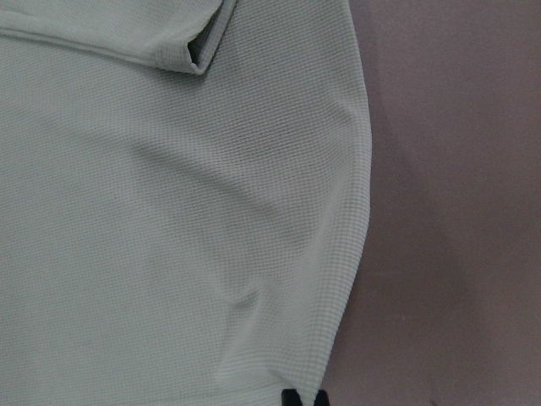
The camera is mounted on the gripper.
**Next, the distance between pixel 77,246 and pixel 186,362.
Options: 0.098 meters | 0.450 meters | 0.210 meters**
0.098 meters

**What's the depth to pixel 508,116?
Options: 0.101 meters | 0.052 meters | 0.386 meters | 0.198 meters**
0.198 meters

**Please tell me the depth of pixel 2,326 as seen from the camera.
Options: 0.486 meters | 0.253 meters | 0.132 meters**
0.253 meters

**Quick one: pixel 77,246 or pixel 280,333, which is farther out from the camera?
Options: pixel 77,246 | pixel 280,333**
pixel 77,246

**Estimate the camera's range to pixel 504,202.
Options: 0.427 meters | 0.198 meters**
0.198 meters

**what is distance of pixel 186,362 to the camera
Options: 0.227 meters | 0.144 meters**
0.227 meters

